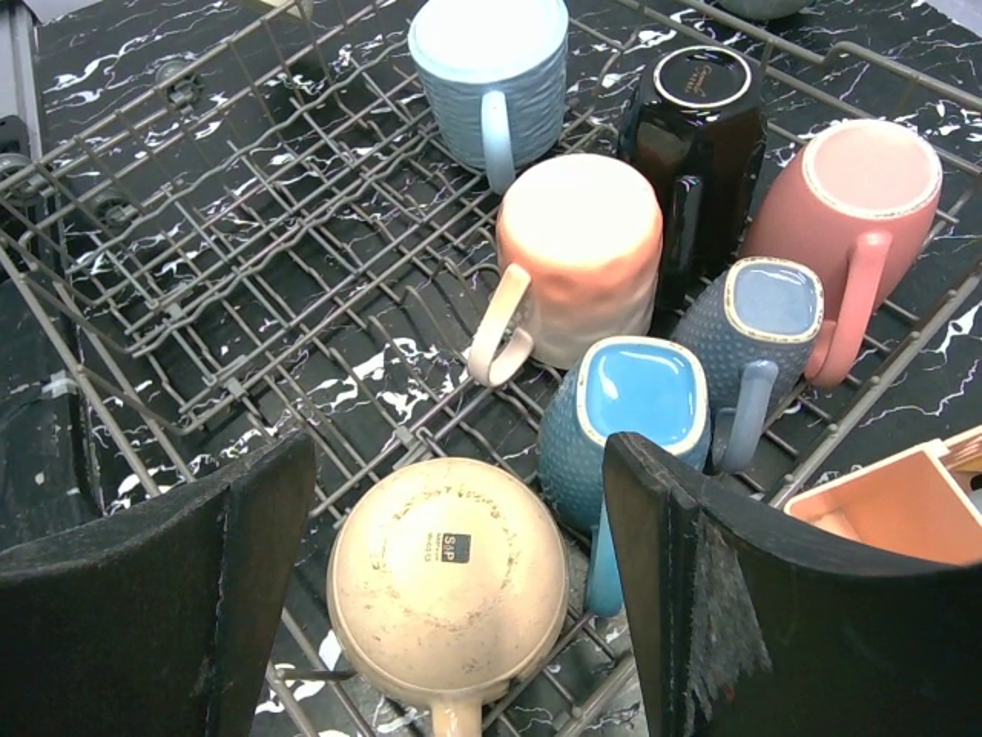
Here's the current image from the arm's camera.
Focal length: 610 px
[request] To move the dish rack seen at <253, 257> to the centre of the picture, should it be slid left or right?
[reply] right
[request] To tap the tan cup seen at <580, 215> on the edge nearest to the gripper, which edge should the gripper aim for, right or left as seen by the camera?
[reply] left
